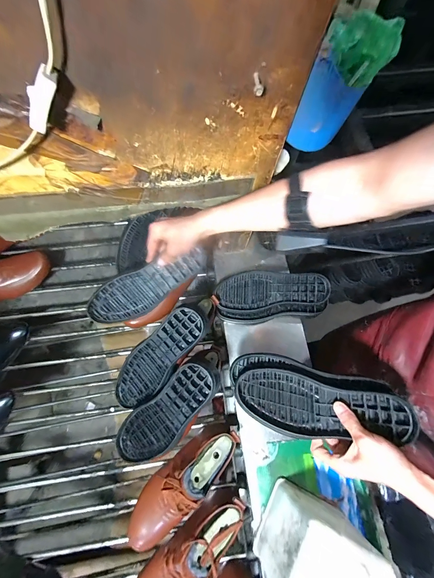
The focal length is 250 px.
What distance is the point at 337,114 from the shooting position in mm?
335

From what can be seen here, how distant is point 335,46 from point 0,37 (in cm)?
34.2

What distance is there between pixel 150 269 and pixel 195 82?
356 mm

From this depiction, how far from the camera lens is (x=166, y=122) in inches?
12.70

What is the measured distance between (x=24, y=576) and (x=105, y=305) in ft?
1.90

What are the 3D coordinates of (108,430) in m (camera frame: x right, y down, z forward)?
(-0.573, 0.745, 1.335)

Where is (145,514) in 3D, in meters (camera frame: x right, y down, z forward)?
(-0.155, 0.491, 0.551)

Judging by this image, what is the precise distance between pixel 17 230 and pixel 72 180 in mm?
191

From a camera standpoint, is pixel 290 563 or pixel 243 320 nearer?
pixel 290 563

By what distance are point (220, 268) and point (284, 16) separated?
1.760 ft

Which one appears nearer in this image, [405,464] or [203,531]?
[405,464]

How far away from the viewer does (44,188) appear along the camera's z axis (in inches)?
15.81

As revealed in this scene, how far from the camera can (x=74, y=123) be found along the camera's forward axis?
0.31m

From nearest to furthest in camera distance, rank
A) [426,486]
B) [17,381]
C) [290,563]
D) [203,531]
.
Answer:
[426,486] → [290,563] → [203,531] → [17,381]

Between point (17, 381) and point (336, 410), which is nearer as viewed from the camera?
point (336, 410)

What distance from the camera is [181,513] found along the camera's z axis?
0.52 metres

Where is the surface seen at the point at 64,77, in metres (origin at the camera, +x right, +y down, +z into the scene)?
(-0.158, -0.219, 0.262)

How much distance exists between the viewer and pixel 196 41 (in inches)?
9.73

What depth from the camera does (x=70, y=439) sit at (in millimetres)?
1278

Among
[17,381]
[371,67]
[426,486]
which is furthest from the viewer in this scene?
[17,381]

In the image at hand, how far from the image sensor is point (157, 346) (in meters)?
0.57

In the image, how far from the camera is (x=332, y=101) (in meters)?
0.32

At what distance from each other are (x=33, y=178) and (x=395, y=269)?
1.13 meters
